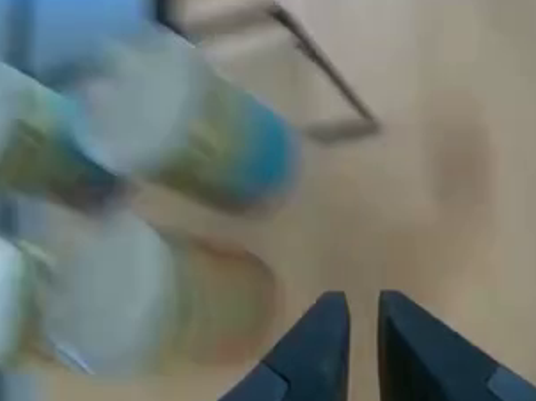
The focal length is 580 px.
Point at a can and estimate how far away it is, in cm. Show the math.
Location: (0, 139)
Edge pixels: (5, 186), (52, 92)
Size in the image = √((52 − 5)² + (186 − 92)²) = 105 px
Real size ≈ 5.7 cm
Distance from the camera = focal length × real size / size in the image = 580 × 5.7 / 105 = 31.5 cm
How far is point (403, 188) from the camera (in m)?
0.46
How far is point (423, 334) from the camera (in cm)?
8.5
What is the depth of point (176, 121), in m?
0.25
